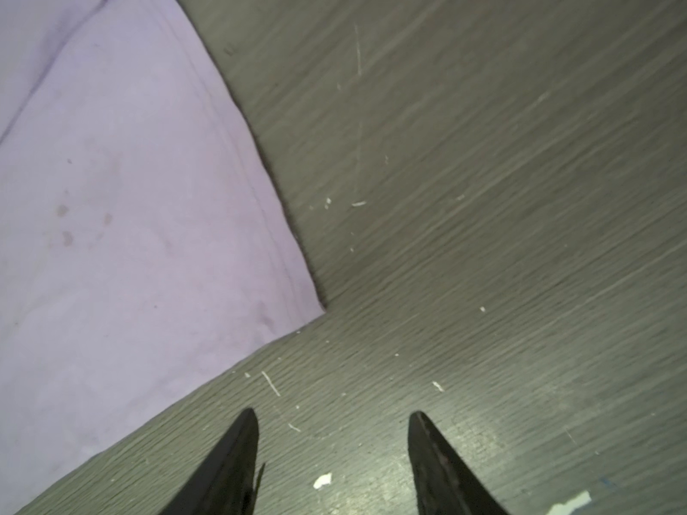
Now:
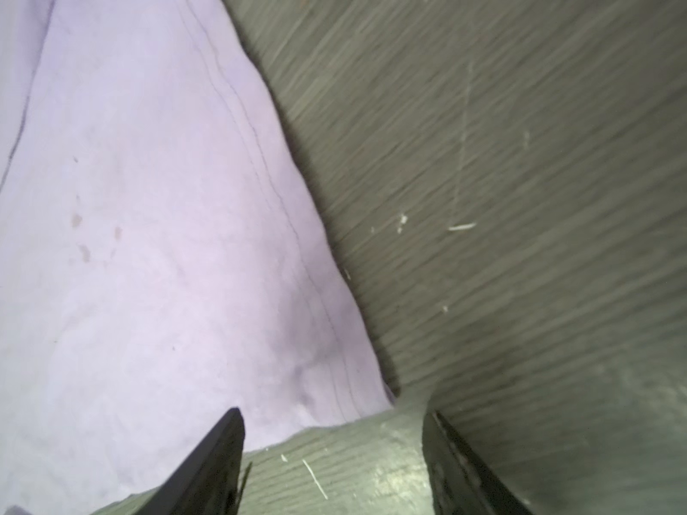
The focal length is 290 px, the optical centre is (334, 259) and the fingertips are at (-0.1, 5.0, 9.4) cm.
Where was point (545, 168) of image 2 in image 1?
[395, 173]
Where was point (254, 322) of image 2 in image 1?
[229, 275]
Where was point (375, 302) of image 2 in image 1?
[312, 250]
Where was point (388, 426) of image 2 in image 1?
[320, 330]
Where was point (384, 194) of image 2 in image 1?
[318, 187]
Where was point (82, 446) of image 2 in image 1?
[34, 427]
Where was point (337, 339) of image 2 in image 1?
[289, 276]
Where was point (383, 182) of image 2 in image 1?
[317, 180]
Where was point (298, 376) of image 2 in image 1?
[261, 306]
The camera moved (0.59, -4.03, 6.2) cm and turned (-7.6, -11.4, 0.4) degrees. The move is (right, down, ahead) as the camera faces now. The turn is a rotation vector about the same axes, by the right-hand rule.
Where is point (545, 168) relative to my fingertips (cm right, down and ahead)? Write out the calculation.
Same point in image 1: (395, 173)
Lens distortion: small
With the camera's turn undone = (395, 173) rotated by (7.6, 11.4, -0.4) degrees = (463, 121)
Disparity in x = 463 - 545 = -82 px
Pixels from centre = 463 - 334 = 129 px
Depth = (focal length * move right - pixels from centre * move ahead) / disparity = (290 * 0.59 - 129 * 6.2) / (-82) = (171.1 - 799.8) / (-82) = -628.7 / (-82) = 7.7 cm
Right of the camera = (x - centre x) * depth / focal length = (545 - 334) * 7.7 / 290 = 5.6 cm
Down from the camera = (y - centre y) * depth / focal length = (168 - 259) * 7.7 / 290 = -2.4 cm
Offset = (right, down, depth) - fingertips = (5.6, -2.4, 7.7) - (-0.1, 5.0, 9.4) = (5.7, -7.4, -1.7) cm
Between the fingers? no
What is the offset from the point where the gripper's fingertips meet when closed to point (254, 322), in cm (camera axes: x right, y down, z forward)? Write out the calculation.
Same point in image 1: (229, 275)
Lens distortion: small
With the camera's turn undone = (229, 275) rotated by (7.6, 11.4, -0.4) degrees = (291, 237)
Disparity in y = 237 - 322 = -85 px
Pixels from centre = 237 - 259 = -22 px
Depth = (focal length * move down - pixels from centre * move ahead) / disparity = (290 * (-4.03) - (-22) * 6.2) / (-85) = (-1168.7 - (-136.4)) / (-85) = -1032.3 / (-85) = 12.1 cm
Right of the camera = (x - centre x) * depth / focal length = (254 - 334) * 12.1 / 290 = -3.3 cm
Down from the camera = (y - centre y) * depth / focal length = (322 - 259) * 12.1 / 290 = 2.6 cm
Offset = (right, down, depth) - fingertips = (-3.3, 2.6, 12.1) - (-0.1, 5.0, 9.4) = (-3.2, -2.4, 2.7) cm
Between the fingers? no
